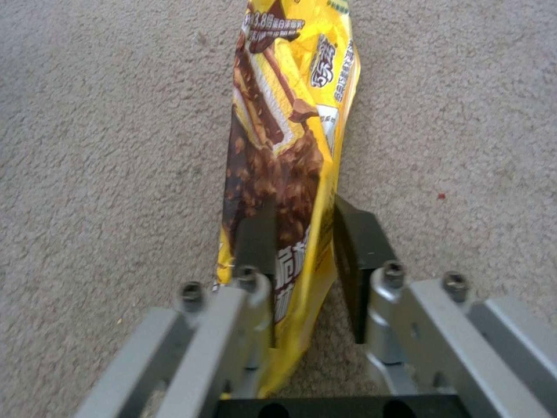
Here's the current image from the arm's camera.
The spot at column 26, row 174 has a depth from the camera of 17.4 cm.
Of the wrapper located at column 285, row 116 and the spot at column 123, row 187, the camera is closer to the wrapper located at column 285, row 116.
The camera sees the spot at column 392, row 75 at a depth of 17.1 cm.
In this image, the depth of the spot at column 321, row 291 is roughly 13.1 cm.
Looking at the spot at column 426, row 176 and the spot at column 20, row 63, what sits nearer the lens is the spot at column 426, row 176.
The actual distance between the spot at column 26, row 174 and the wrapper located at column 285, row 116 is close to 16.5 cm.
